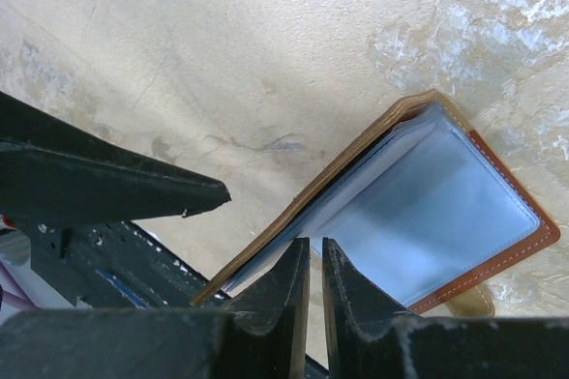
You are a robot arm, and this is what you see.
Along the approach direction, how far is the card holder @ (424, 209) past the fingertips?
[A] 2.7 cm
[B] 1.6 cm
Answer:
A
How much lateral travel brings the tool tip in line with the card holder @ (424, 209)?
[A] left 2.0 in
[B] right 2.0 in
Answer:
B
